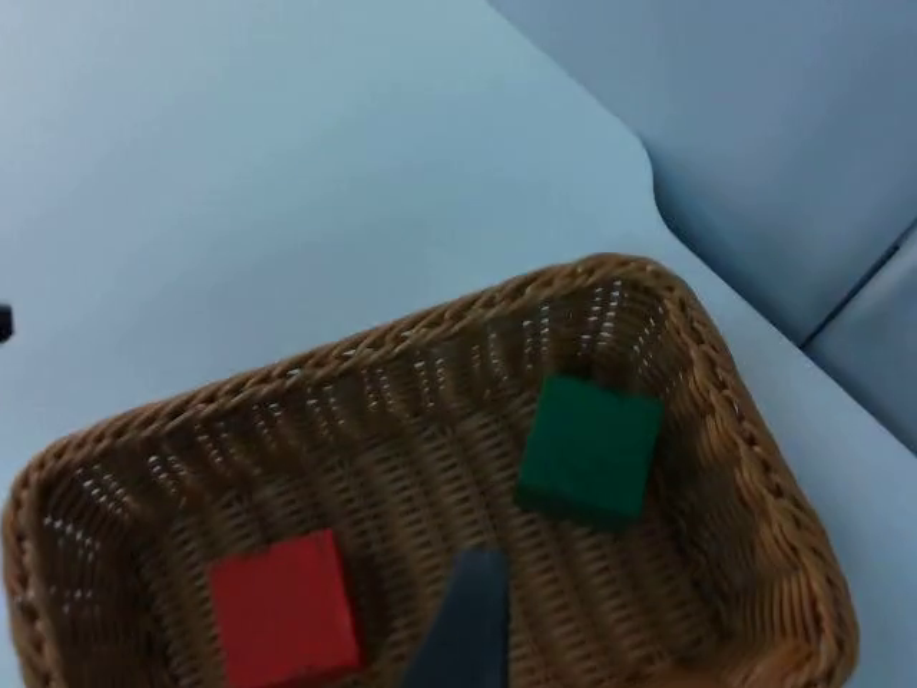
An arrow drawn on the photo from the red cube at (281, 605) to the green cube at (588, 459) points which way horizontally, left or right?
=> right
Does a leftward nudge carry the red cube at (281, 605) away from the centre or toward the centre of the image?
=> away from the centre
Using the usual image convention with the origin at the top-left corner, which has a greater row index: the green cube at (588, 459) or the red cube at (281, 605)?
=> the red cube
